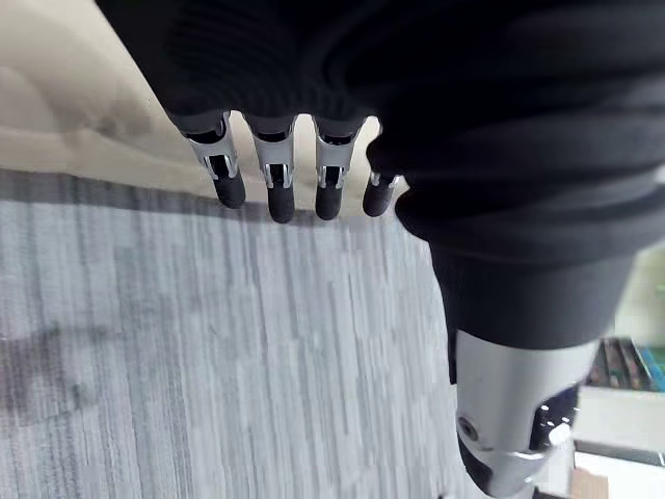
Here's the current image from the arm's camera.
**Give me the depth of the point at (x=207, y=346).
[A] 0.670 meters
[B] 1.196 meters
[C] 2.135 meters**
[A] 0.670 meters

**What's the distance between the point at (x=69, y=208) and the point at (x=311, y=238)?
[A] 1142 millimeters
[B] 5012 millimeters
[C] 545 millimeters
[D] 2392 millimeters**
[C] 545 millimeters

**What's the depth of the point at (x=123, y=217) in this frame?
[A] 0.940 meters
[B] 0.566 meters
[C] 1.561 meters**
[B] 0.566 meters

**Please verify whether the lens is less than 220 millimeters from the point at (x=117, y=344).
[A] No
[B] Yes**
[A] No

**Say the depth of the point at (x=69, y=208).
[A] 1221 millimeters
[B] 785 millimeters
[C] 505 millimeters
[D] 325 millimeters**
[C] 505 millimeters

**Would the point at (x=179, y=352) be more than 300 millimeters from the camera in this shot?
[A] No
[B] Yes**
[B] Yes

